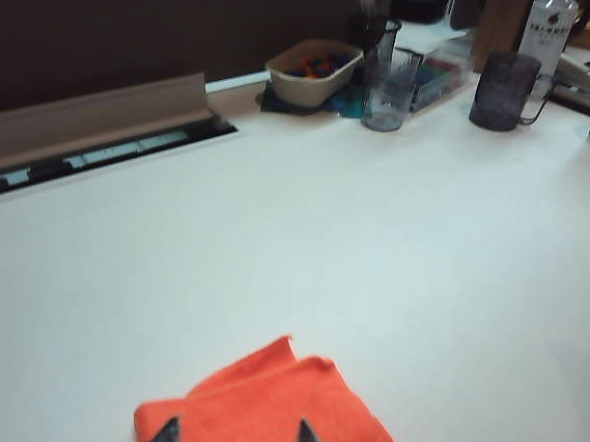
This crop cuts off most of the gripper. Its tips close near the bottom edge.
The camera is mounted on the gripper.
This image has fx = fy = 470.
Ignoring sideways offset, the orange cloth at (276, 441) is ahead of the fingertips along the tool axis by 154 millimetres.
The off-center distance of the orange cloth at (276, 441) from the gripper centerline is 3 millimetres to the right.
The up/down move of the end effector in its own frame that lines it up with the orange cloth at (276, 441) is 191 millimetres down.
